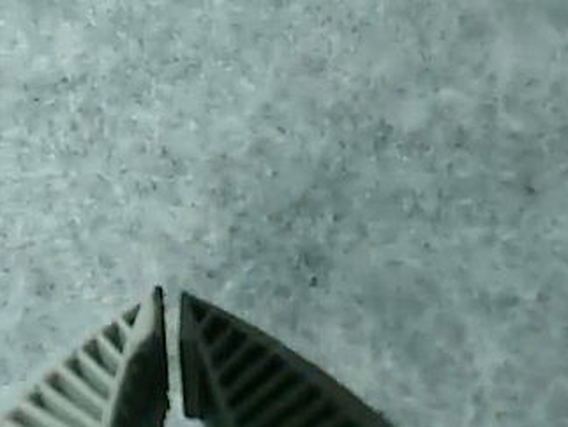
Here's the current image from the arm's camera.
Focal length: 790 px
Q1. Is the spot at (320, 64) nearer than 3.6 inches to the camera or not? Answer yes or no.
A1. no

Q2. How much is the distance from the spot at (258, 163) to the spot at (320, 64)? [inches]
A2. approximately 0.9 inches

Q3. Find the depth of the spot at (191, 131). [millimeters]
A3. approximately 160 millimeters

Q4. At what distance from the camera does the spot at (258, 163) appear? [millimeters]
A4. approximately 160 millimeters

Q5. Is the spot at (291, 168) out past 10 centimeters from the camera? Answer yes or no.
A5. yes

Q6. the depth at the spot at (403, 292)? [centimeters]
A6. approximately 16.0 centimeters

